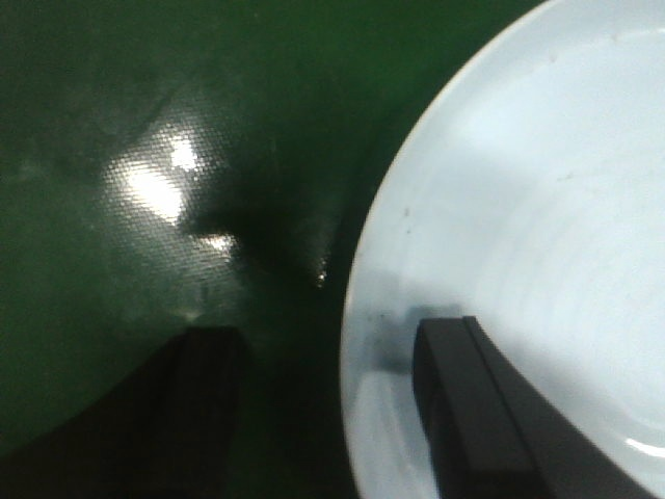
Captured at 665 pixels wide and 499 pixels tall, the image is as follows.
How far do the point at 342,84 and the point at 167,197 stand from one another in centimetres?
5.1

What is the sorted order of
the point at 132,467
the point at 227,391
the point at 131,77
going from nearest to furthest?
the point at 132,467 → the point at 227,391 → the point at 131,77

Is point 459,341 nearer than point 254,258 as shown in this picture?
Yes

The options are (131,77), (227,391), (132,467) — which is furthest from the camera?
(131,77)

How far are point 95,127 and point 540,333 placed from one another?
12.2cm

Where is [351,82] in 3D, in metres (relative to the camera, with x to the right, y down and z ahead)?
(0.008, -0.036, 0.126)

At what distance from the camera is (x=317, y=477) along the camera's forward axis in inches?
5.22

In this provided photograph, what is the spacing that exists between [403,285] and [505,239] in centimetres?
2.8

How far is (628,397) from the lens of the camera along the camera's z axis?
134mm

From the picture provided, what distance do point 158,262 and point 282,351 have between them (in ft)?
0.124

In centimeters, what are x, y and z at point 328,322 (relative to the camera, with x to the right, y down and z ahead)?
(0.2, 2.4, 12.9)

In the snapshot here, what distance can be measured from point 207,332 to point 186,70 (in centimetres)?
6.3

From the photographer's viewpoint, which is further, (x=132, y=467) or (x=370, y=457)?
(x=370, y=457)

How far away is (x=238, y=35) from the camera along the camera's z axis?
124 millimetres

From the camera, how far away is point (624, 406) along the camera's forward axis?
13.4 centimetres

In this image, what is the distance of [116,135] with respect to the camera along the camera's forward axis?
0.124 metres

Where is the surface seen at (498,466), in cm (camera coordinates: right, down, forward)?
(2.4, 3.2, 7.0)

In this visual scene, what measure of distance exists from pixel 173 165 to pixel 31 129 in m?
0.034

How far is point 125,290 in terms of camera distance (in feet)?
0.410

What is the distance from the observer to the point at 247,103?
12.5 cm

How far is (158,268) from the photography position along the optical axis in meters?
0.125

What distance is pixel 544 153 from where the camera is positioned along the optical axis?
129 millimetres
